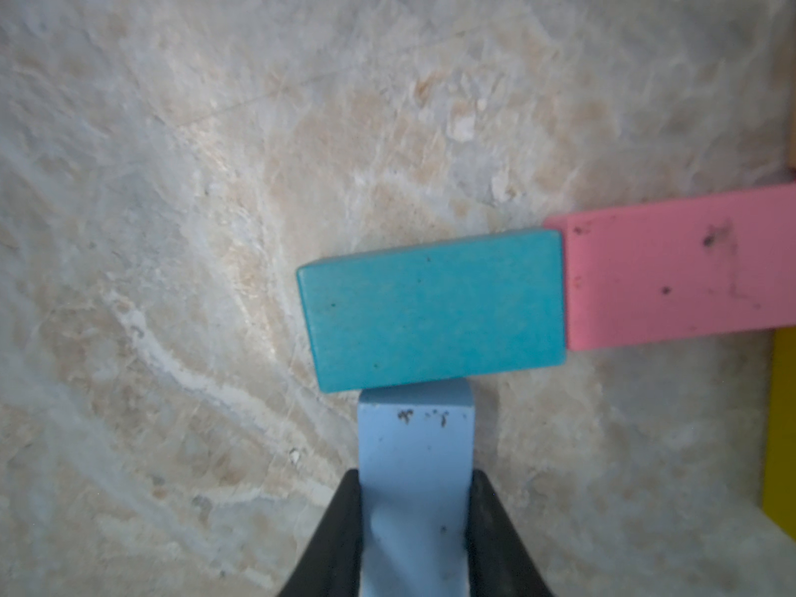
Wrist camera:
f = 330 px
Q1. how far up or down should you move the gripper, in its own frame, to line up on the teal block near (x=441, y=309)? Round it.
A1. Up 2 inches

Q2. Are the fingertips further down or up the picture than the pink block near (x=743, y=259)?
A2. Down

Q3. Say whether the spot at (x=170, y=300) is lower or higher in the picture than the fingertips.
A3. Higher

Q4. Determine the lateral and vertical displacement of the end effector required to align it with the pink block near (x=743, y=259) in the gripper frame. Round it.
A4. Right 3 inches / up 2 inches

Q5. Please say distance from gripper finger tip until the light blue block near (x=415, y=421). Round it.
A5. 1 inch

